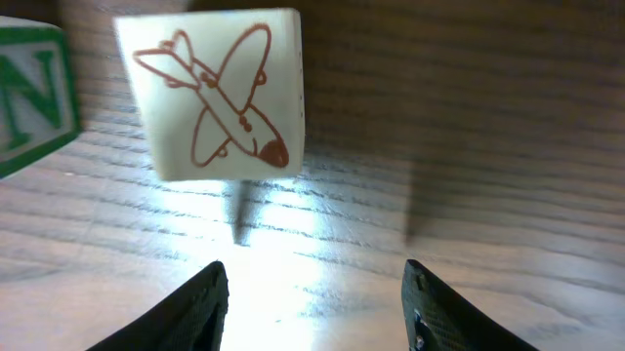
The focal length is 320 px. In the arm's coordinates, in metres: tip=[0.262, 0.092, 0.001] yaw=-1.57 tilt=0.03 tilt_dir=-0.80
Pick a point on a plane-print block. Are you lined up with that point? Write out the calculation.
Plane-print block: pixel (213, 61)
Where the gripper would land: (308, 257)
Error right in the image ≈ -0.016 m
Error up in the image ≈ 0.066 m
Image right, in the arm's axes = (cos(yaw), sin(yaw)) = (cos(-1.57), sin(-1.57)) = (0.001, -1.000)
Image up, in the arm's axes = (-sin(yaw), cos(yaw)) = (1.000, 0.001)
Move = error right × image right + error up × image up = -0.016 × (0.001, -1.000) + 0.066 × (1.000, 0.001) = (0.066, 0.016) m
Goal = tip + move = (0.262, 0.092) + (0.066, 0.016) = (0.328, 0.108) m
Length of the move = √(0.066² + 0.016²) = 0.068 m
Lined up (within 0.02 m)? 0.068 ≥ 0.02, so no
